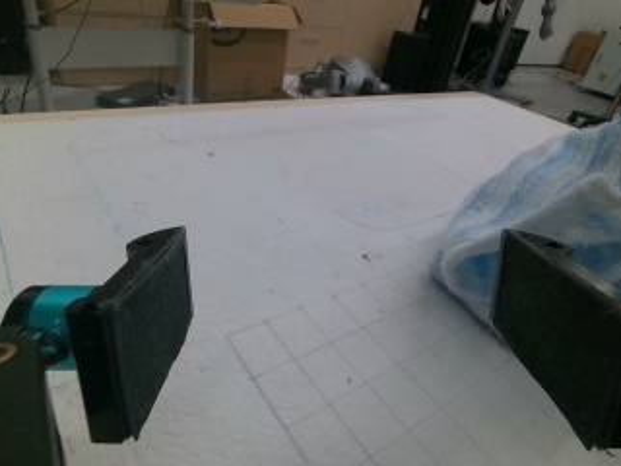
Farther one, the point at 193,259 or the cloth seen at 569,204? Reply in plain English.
I think the point at 193,259.
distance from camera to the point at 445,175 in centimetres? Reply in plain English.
I'd say 36.9 cm.
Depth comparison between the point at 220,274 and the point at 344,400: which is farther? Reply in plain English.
It would be the point at 220,274.
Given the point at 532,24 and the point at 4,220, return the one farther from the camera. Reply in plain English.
That's the point at 532,24.
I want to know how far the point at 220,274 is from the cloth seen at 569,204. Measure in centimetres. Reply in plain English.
The distance is about 15.9 cm.
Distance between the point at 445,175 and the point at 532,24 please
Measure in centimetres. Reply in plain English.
It comes to 415.6 cm.
